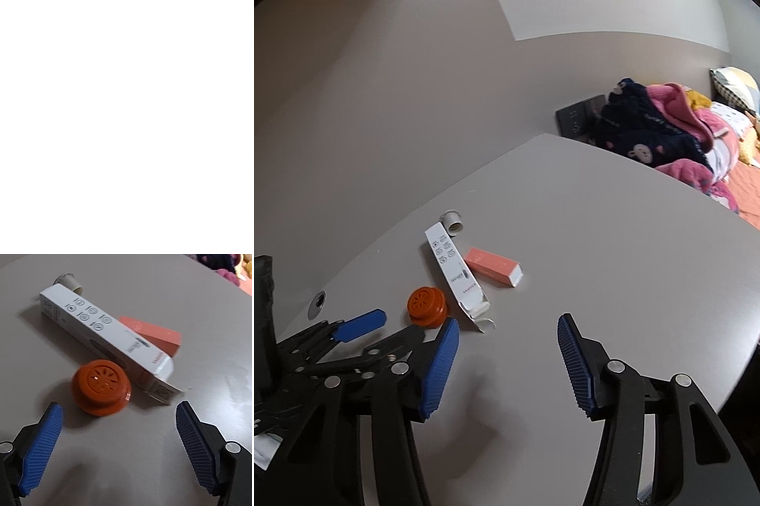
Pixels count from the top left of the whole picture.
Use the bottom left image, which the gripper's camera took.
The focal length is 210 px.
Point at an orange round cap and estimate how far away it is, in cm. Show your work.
Location: (101, 391)
Opposite edges: (74, 401), (127, 376)
Size in the image = sqrt((127 - 74)**2 + (401 - 376)**2) = 59 px
Real size ~ 4.2 cm
Distance = focal length * real size / size in the image = 210 * 4.2 / 59 = 14.9 cm
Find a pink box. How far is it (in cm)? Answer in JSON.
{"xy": [155, 336], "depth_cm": 20.0}
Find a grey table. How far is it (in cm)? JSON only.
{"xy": [221, 319], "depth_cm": 27.5}
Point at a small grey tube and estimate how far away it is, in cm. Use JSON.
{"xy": [69, 281], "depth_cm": 21.5}
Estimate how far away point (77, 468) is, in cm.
13.6
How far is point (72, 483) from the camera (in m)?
0.129
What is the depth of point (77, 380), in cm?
14.4
